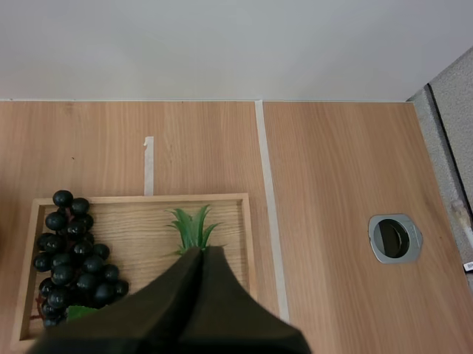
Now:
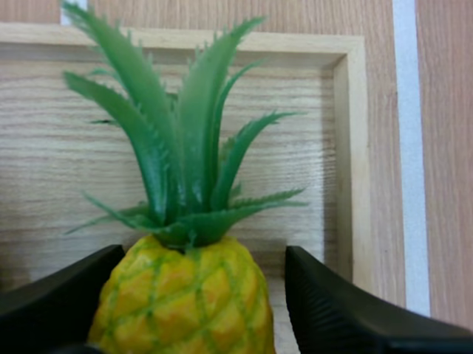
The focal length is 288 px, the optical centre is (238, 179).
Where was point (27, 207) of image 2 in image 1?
[135, 256]
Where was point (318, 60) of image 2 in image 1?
[234, 200]
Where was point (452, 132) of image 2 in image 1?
[288, 220]
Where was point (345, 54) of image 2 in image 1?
[242, 199]
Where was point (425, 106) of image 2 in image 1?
[277, 211]
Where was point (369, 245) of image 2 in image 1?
[253, 261]
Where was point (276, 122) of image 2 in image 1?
[222, 221]
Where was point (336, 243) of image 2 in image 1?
[245, 263]
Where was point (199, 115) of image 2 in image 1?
[197, 224]
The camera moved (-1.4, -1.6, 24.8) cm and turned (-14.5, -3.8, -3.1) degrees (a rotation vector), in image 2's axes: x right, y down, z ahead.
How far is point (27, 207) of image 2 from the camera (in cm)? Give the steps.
Match in image 1: (135, 256)
Lens distortion: small
With the camera's turn undone = (135, 256) rotated by (14.5, 3.8, 3.1) degrees = (157, 176)
Shift in x = 157 - 27 = 130 px
Pixels from centre = 157 - 238 = -81 px
Depth = (focal length × move right - pixels from centre × move ahead) / shift = (288 × (-1.4) - (-81) × 24.8) / 130 = (-403.2 - (-2008.8)) / 130 = 1605.6 / 130 = 12.4 cm
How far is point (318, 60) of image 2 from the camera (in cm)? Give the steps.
Match in image 1: (234, 200)
Lens distortion: small
With the camera's turn undone = (234, 200) rotated by (14.5, 3.8, 3.1) degrees = (254, 127)
Shift in y = 127 - 60 = 67 px
Pixels from centre = 127 - 179 = -52 px
Depth = (focal length × move down - pixels from centre × move ahead) / shift = (288 × (-1.6) - (-52) × 24.8) / 67 = (-460.8 - (-1289.6)) / 67 = 828.8 / 67 = 12.4 cm
